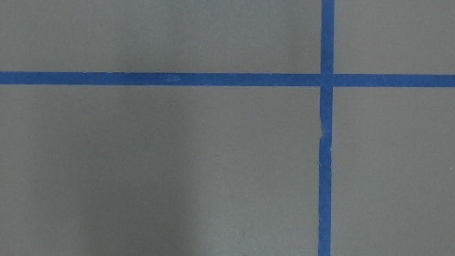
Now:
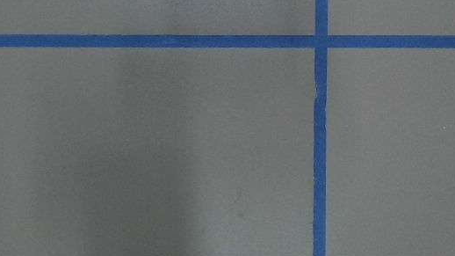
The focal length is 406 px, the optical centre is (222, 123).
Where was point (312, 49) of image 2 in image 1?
[317, 88]
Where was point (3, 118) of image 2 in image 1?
[4, 156]
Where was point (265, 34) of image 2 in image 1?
[270, 73]
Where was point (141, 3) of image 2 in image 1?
[145, 41]
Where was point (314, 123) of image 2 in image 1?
[320, 163]
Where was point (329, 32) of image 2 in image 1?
[335, 71]
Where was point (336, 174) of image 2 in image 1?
[342, 214]
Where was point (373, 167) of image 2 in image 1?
[379, 207]
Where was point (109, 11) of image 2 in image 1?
[112, 49]
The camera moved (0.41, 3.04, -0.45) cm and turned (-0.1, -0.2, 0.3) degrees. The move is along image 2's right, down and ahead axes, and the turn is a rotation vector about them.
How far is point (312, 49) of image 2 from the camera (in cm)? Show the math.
In image 1: (317, 88)
Lens distortion: small
Corrected for the turn = (317, 88) rotated by (0.1, 0.2, -0.3) degrees = (318, 87)
Shift in y = 87 - 49 = 38 px
Pixels from centre = 87 - 123 = -36 px
Depth = (focal length · move down - pixels from centre · move ahead) / shift = (406 · 3.04 - (-36) · (-0.45)) / 38 = (1234.24 - 16.2) / 38 = 1218.04 / 38 = 32.1 cm
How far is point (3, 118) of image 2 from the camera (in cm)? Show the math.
In image 1: (4, 156)
Lens distortion: small
Corrected for the turn = (4, 156) rotated by (0.1, 0.2, -0.3) degrees = (6, 156)
Shift in y = 156 - 118 = 38 px
Pixels from centre = 156 - 123 = 33 px
Depth = (focal length · move down - pixels from centre · move ahead) / shift = (406 · 3.04 - 33 · (-0.45)) / 38 = (1234.24 - (-14.85)) / 38 = 1249.09 / 38 = 32.9 cm
